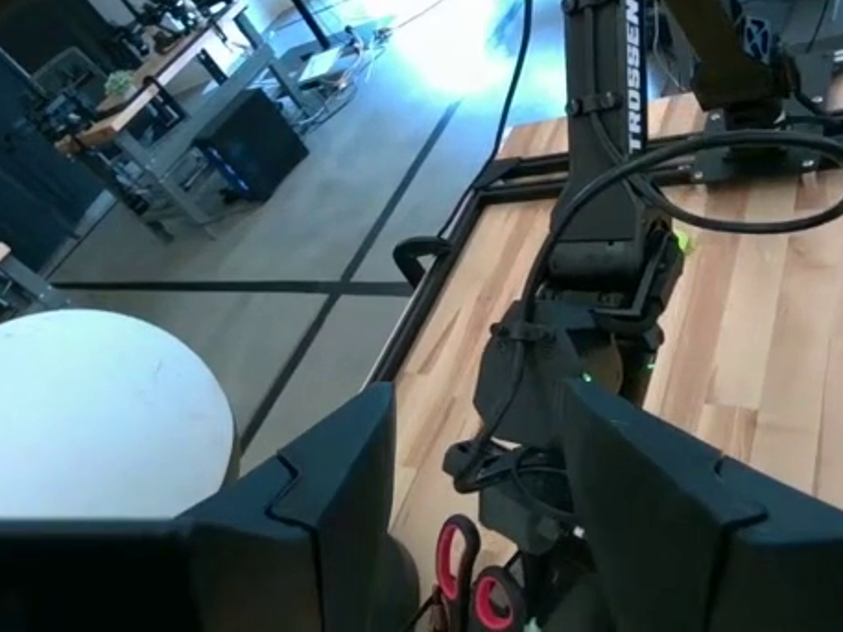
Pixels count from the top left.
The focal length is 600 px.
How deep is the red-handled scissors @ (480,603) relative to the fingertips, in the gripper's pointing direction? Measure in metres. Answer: 0.196 meters
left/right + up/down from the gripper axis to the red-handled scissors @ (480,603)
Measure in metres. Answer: right 0.023 meters; down 0.253 meters
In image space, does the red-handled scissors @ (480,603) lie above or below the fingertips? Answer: below
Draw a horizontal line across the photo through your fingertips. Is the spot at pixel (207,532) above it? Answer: no
